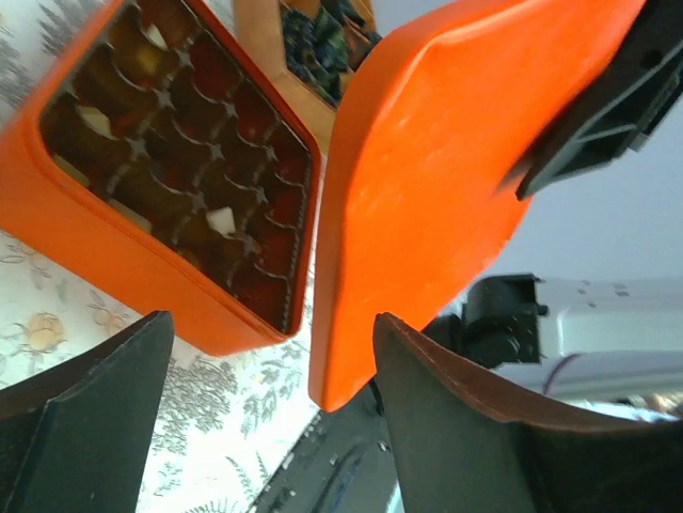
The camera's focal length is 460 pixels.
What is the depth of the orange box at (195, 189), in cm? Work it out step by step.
Actual size ≈ 18.5 cm
Endpoints: (48, 73), (306, 277)
Apparent size = sqrt((306 - 48)^2 + (277 - 73)^2) = 329 px
Depth = focal length * actual size / apparent size = 460 * 18.5 / 329 = 25.9 cm
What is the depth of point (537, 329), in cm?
41.1
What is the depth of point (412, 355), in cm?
10.6
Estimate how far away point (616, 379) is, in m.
0.712
